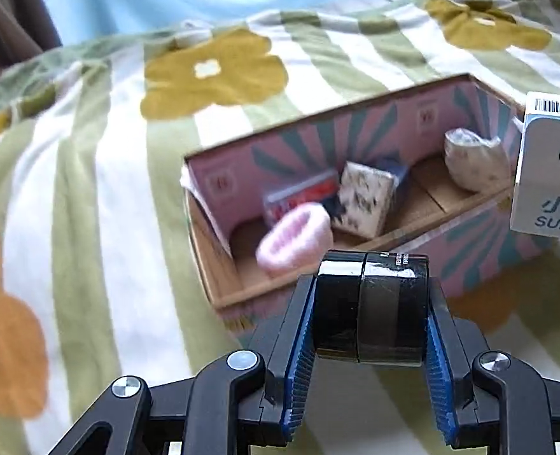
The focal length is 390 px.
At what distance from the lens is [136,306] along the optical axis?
355 mm

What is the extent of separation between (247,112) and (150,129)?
5.56 inches

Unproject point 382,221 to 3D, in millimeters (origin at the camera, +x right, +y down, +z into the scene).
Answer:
(96, -5, 359)

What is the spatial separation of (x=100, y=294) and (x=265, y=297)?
21.4cm

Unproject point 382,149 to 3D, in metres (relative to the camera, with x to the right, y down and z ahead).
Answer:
(0.107, -0.083, 0.397)

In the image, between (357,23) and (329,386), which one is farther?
(357,23)

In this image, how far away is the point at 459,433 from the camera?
6.7 cm

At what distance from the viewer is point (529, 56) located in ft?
1.804

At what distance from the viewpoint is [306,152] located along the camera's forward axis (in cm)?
38.1

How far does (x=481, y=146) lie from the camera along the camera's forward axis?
343 mm

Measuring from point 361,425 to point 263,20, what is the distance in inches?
28.19

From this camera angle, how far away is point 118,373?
1.039ft

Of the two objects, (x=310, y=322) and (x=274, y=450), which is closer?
(x=310, y=322)

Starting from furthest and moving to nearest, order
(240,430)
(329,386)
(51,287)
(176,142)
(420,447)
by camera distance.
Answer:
(176,142), (51,287), (329,386), (420,447), (240,430)

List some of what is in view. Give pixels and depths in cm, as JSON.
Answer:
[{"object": "small black round roll", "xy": [371, 308], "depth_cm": 10.4}, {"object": "long pink box", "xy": [438, 123], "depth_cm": 39.9}, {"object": "big blanket", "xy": [70, 195], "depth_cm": 42.2}, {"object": "small speckled packet", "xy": [364, 196], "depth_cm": 35.9}, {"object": "crumpled bag", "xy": [473, 158], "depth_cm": 34.9}]

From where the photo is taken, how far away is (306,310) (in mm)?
110

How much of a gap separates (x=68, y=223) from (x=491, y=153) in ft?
1.507

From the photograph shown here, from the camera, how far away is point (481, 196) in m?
0.243
